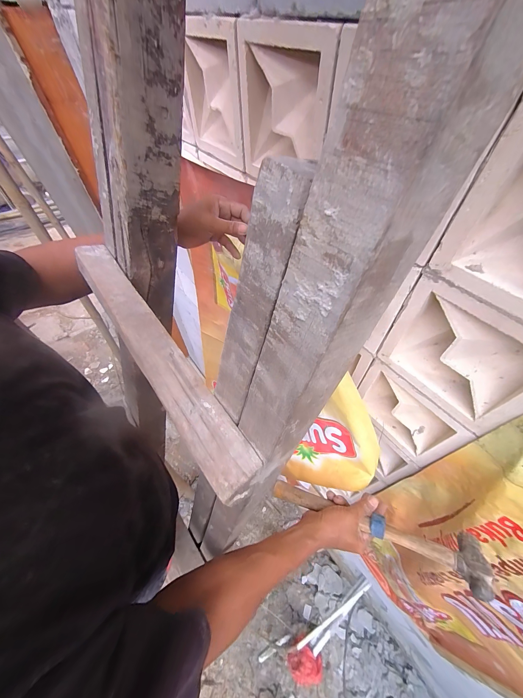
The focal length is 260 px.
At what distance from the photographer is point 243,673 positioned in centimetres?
152.4

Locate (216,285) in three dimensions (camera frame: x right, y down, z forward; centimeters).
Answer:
(-16.4, -23.2, 95.2)

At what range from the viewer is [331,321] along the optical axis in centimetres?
12.4

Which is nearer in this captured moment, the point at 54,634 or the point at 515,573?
the point at 54,634

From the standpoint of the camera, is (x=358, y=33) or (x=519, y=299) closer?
(x=358, y=33)

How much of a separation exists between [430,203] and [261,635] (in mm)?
2290

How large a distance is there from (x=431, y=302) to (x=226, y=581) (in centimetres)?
47.7

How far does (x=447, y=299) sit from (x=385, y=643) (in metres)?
2.230

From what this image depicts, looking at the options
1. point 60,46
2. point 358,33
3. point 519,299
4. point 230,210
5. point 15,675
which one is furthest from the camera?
point 60,46

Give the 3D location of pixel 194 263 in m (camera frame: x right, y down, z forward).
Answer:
(-0.238, -0.302, 0.930)

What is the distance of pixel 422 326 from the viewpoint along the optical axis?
42.6 centimetres

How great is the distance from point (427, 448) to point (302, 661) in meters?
1.665

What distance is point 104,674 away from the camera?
0.145 m

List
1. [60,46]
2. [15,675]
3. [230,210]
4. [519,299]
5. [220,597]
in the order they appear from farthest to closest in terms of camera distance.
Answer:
[60,46]
[230,210]
[220,597]
[519,299]
[15,675]

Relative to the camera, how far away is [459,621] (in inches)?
30.50

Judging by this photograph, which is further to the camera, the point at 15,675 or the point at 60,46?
the point at 60,46

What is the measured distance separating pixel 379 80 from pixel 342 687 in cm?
246.7

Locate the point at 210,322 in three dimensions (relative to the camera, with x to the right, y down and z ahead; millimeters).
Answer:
(-216, -111, 1100)

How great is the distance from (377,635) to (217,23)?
8.594ft

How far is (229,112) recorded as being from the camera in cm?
48.6

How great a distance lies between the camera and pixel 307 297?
12.9cm

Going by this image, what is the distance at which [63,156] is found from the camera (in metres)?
1.836

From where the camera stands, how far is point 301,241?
0.403ft
